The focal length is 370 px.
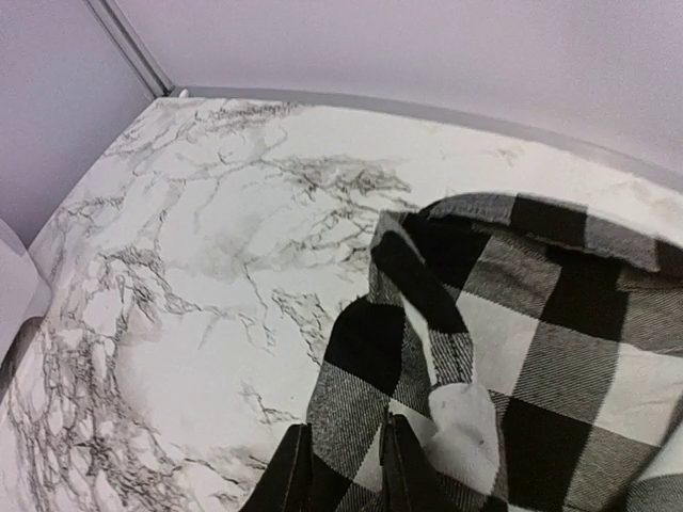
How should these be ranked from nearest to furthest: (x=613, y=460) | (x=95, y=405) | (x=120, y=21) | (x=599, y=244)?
1. (x=613, y=460)
2. (x=599, y=244)
3. (x=95, y=405)
4. (x=120, y=21)

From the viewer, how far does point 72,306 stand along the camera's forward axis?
0.27 m

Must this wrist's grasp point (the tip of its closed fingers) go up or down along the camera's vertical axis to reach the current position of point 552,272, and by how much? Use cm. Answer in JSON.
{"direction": "up", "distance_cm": 4.3}

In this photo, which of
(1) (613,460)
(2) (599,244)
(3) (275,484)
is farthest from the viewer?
(2) (599,244)

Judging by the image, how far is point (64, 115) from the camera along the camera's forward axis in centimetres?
41.8

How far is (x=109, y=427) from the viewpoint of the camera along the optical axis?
0.623 feet

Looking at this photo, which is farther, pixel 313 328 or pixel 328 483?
pixel 313 328

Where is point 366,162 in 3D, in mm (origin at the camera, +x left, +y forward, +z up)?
(-23, 241, 61)

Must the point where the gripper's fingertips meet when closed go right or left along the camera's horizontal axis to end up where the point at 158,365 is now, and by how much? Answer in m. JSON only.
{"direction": "left", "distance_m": 0.110}

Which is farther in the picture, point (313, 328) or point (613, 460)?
point (313, 328)

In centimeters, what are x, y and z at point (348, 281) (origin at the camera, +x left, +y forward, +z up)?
(-0.8, 19.6, -1.5)

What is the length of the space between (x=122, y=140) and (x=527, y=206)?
488 millimetres

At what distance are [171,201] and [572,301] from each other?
300 millimetres

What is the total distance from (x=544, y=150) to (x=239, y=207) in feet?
0.69

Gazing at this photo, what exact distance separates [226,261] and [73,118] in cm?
43.0

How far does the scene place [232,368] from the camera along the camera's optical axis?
18.8cm

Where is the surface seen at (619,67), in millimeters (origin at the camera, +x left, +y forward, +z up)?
(-164, 146, 106)

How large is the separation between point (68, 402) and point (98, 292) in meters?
0.10

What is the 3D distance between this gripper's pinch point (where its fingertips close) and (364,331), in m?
0.05

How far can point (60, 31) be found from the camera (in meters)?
0.36

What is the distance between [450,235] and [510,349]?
57 mm

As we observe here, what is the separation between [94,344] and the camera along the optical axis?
0.770 feet

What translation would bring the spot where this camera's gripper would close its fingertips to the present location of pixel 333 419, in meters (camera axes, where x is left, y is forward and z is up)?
(0.001, 0.037, -0.011)

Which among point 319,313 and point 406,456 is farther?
point 319,313

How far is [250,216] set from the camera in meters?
0.25

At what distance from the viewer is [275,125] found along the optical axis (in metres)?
0.30

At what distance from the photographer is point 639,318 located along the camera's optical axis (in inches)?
4.75
